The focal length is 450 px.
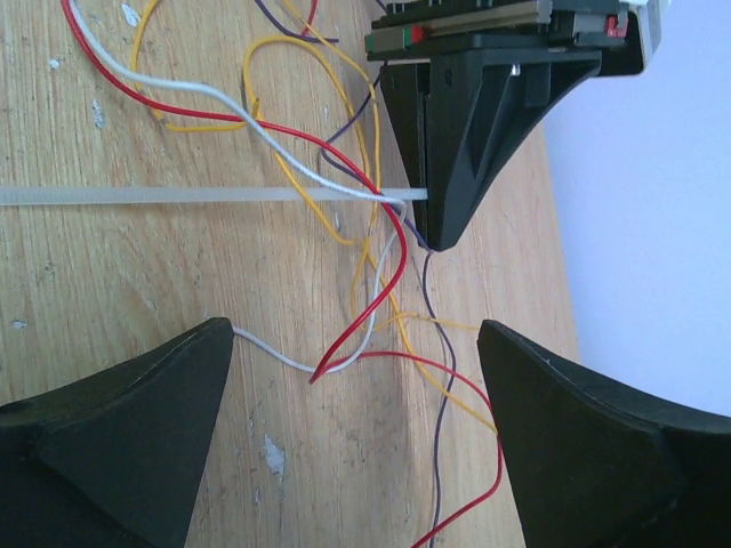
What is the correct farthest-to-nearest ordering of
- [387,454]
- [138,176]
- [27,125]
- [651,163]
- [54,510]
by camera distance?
[651,163] > [387,454] > [138,176] > [27,125] > [54,510]

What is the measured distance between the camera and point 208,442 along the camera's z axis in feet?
0.421

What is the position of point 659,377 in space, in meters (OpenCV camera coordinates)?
(0.333, 0.115, 0.507)

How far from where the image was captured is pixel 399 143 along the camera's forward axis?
0.199 m

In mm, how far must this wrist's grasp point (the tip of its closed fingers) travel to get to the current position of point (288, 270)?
50

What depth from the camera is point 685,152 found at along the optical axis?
19.09 inches

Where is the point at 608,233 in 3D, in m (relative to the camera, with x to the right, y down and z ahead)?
(0.289, -0.052, 0.536)

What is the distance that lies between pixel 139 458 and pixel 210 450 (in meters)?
0.062

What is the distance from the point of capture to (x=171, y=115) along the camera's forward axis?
15.3cm

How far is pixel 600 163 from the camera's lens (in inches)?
21.19

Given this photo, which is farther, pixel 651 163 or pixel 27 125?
pixel 651 163

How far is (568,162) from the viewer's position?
56.0 cm

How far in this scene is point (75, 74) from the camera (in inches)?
5.11

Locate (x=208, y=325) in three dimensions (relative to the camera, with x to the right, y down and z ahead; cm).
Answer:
(-4.7, 1.4, 13.1)

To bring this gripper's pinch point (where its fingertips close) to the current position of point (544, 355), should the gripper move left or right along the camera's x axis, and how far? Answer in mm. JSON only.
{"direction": "right", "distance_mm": 49}

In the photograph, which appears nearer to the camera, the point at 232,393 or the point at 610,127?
the point at 232,393

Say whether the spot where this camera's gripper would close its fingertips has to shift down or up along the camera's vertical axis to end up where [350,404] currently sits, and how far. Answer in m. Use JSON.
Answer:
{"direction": "down", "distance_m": 0.040}

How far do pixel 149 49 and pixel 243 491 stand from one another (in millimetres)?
154

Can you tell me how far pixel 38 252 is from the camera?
116mm

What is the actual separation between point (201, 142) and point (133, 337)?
0.239 feet

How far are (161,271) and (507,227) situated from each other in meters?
0.315

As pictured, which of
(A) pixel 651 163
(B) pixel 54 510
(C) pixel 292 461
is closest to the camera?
(B) pixel 54 510

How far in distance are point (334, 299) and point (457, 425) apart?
0.422 feet

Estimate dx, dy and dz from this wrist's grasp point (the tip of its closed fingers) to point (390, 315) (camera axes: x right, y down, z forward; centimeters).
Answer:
(1.7, 0.3, 8.7)

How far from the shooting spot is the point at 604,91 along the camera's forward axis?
1.744 ft

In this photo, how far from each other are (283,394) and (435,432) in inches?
4.55

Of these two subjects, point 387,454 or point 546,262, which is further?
point 546,262
